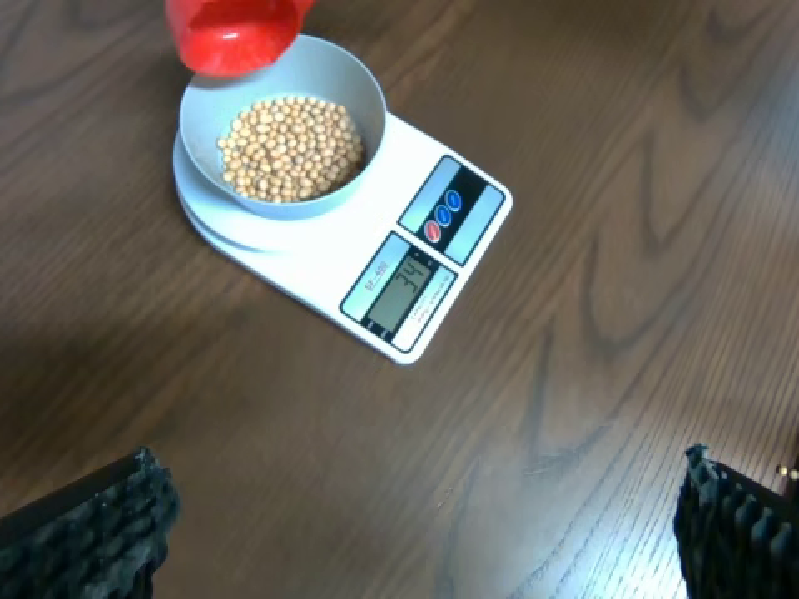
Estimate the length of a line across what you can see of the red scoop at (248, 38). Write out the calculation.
Real size ≈ 5.9 cm
Edges: (175, 38), (295, 38)
Size in pixels = 295 - 175 = 120 px
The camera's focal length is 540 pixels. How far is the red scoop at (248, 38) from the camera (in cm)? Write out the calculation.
Depth = focal length × real size / size in pixels = 540 × 5.9 / 120 = 26.6 cm
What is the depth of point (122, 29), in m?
0.420
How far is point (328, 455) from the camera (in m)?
0.343
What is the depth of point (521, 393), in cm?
37.0
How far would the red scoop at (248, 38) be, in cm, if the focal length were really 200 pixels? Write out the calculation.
Depth = focal length × real size / size in pixels = 200 × 5.9 / 120 = 9.8 cm
